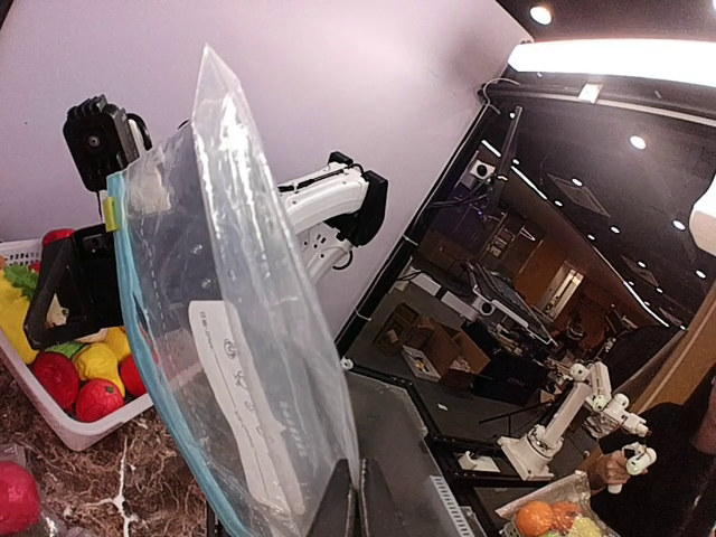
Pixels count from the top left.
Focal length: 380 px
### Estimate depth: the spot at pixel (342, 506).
about 2.7 inches

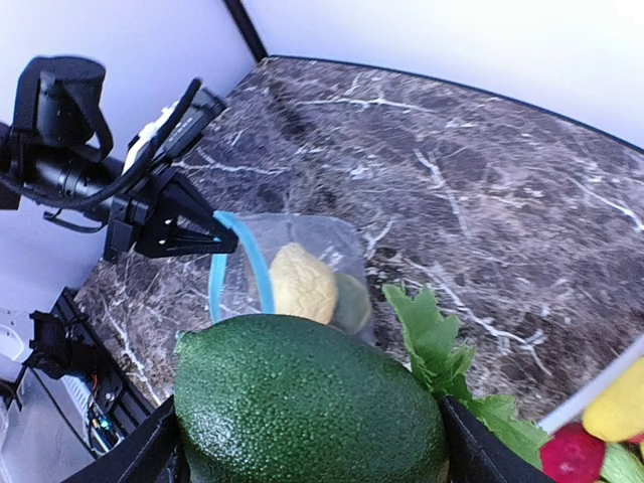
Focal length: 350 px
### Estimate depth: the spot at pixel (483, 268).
about 15.1 inches

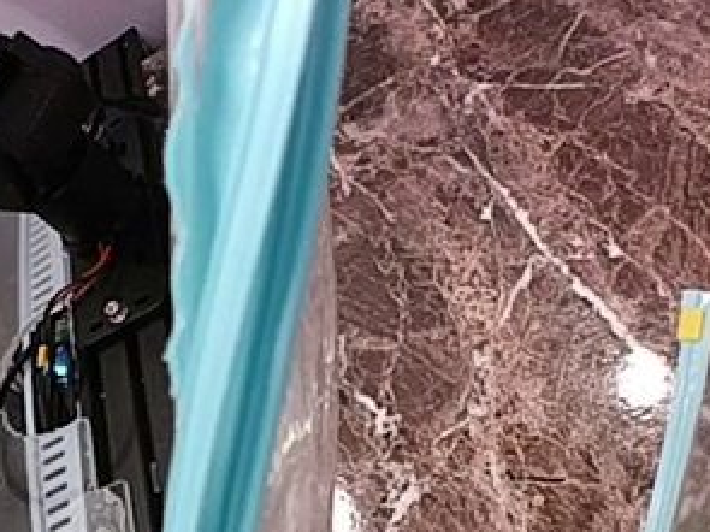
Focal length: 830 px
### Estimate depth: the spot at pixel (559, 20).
about 18.6 inches

